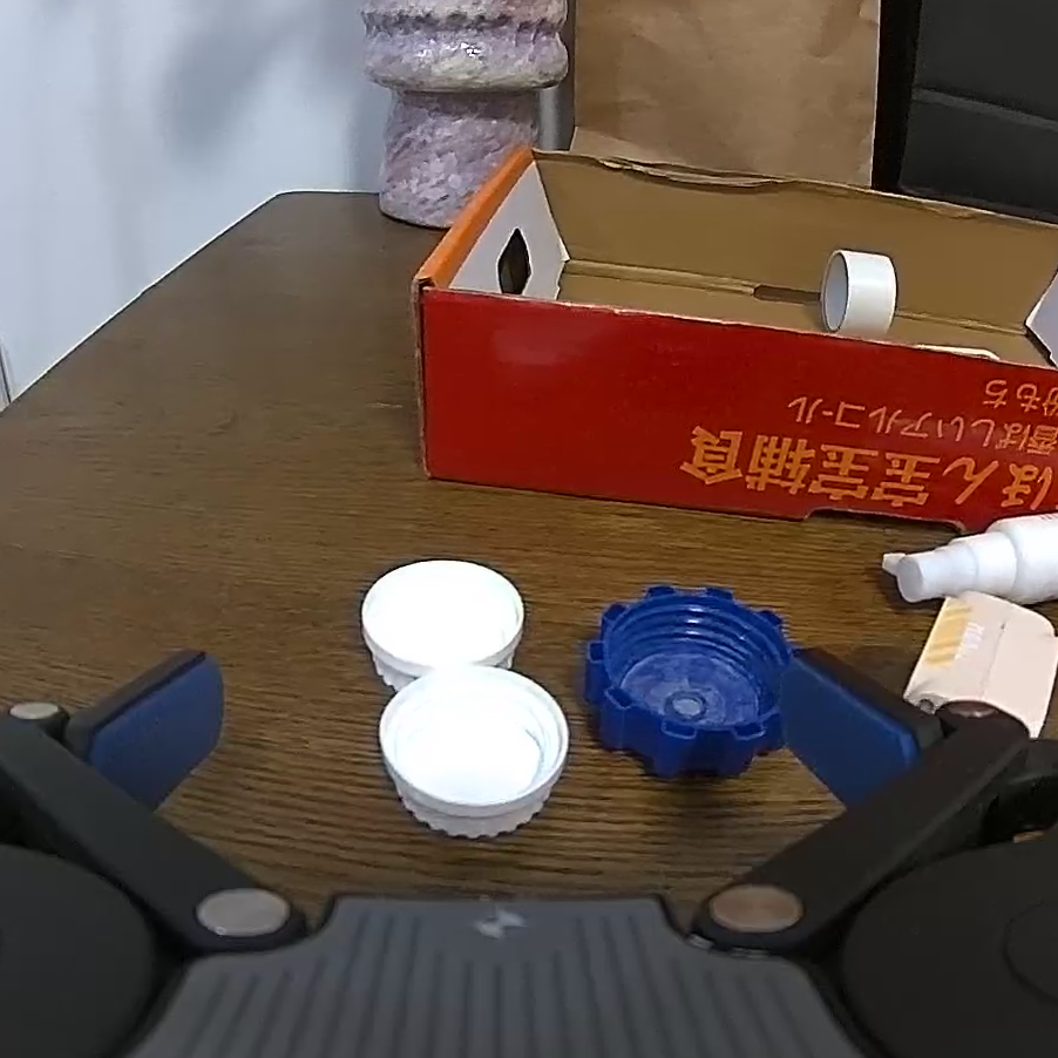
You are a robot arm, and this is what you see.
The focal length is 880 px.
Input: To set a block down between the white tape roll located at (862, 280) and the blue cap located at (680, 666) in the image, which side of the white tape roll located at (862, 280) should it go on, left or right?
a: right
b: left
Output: b
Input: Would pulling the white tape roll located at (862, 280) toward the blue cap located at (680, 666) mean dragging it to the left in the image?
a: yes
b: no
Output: a
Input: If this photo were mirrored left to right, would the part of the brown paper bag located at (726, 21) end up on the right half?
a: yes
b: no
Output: b
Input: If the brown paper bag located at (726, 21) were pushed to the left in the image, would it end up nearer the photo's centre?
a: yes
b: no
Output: a
